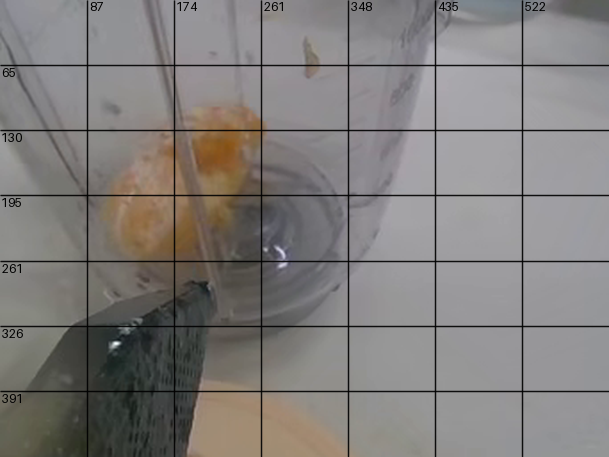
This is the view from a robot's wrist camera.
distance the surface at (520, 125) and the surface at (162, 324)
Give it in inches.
10.7 inches
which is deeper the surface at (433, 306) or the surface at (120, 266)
the surface at (433, 306)
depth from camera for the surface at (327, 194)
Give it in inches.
7.8 inches
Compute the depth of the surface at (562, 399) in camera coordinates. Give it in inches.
8.7 inches
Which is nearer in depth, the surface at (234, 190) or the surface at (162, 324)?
the surface at (162, 324)
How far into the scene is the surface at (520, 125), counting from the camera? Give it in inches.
12.5 inches
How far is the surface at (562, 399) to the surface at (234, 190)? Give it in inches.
5.1 inches
